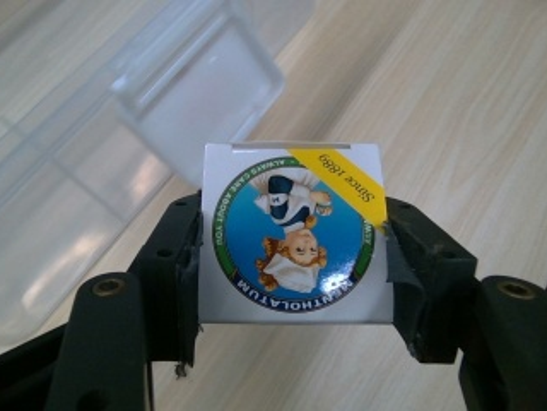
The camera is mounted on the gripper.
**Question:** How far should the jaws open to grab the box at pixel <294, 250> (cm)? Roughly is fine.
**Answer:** About 4 cm

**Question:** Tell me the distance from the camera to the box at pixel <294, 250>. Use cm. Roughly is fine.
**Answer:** About 8 cm

